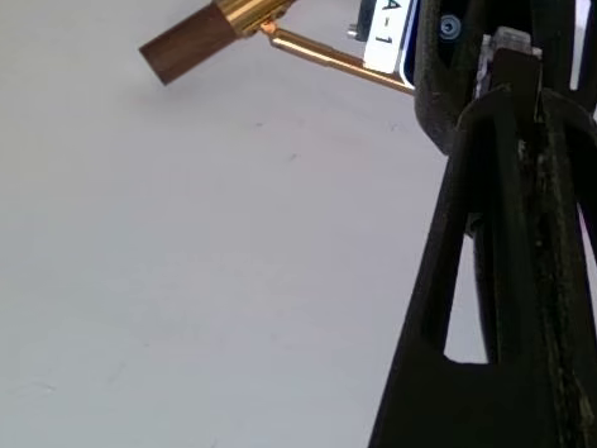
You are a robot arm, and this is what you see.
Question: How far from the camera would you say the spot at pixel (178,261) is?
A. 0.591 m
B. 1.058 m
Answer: A

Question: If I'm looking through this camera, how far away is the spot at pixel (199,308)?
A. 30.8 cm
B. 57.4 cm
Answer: B

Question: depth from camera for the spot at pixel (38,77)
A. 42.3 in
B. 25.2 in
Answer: B

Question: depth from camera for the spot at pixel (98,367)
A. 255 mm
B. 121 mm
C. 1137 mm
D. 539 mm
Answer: D

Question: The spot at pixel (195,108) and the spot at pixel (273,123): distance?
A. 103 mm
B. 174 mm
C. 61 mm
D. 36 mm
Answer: C

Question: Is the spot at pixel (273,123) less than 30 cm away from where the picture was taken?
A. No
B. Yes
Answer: A

